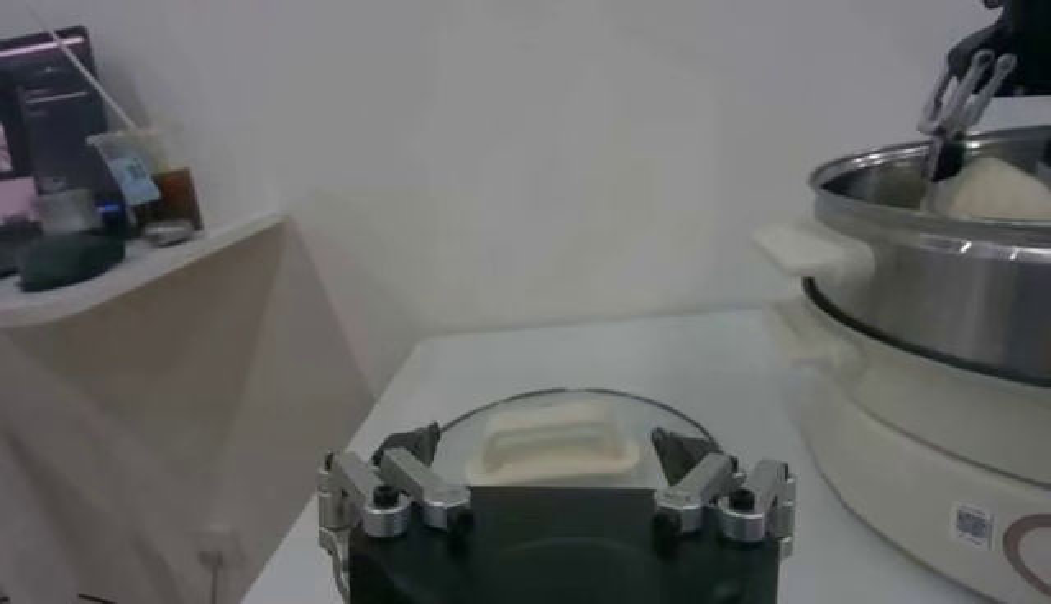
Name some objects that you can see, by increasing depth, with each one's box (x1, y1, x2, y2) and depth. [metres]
1. stainless steel steamer pot: [757, 128, 1051, 386], 0.252 m
2. white electric cooker: [755, 128, 1051, 604], 0.275 m
3. glass pot lid: [432, 389, 719, 487], 0.419 m
4. white wall shelf: [0, 212, 284, 328], 0.534 m
5. small metal tin: [143, 220, 194, 248], 0.587 m
6. white wall socket: [195, 524, 243, 570], 0.991 m

